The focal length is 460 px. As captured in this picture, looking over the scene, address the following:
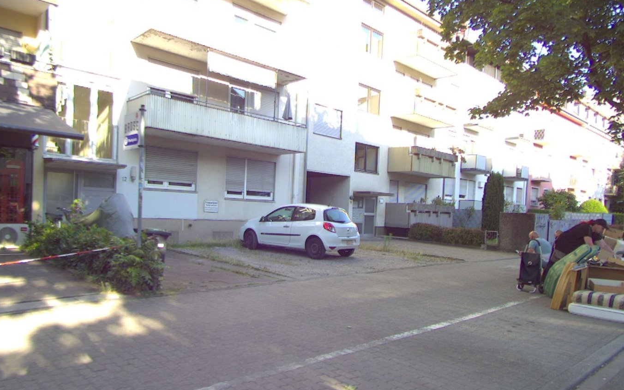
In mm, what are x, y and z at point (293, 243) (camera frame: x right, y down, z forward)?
(-556, 1354, 13301)

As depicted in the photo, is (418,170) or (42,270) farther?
(418,170)

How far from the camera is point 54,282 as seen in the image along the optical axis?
6.95 meters

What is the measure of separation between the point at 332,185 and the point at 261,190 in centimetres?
535

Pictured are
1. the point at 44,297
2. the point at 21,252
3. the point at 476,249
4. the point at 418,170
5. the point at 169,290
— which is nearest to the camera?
the point at 44,297

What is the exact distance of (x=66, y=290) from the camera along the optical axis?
21.1 feet

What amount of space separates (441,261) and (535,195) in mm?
30866

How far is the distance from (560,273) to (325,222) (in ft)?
18.6

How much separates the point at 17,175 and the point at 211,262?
5754mm

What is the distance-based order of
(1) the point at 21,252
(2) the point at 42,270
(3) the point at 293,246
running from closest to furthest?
(2) the point at 42,270
(1) the point at 21,252
(3) the point at 293,246

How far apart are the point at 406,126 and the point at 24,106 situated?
64.4 ft

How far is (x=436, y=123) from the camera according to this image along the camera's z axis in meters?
27.3

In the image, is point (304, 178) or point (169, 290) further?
point (304, 178)

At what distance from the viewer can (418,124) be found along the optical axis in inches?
1044

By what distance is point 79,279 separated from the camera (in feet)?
23.8

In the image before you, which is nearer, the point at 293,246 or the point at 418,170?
the point at 293,246

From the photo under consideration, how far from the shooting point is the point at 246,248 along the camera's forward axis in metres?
13.8

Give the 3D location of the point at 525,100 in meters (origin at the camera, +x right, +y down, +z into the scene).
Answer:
(4.68, -1.99, 10.98)

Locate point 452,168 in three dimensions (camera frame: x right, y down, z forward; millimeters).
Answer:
(7591, -1362, 26355)

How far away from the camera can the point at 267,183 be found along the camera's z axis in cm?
1815

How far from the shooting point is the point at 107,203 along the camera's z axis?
9.44m

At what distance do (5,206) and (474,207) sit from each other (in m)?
23.3

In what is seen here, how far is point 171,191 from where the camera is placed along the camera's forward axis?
14905 millimetres
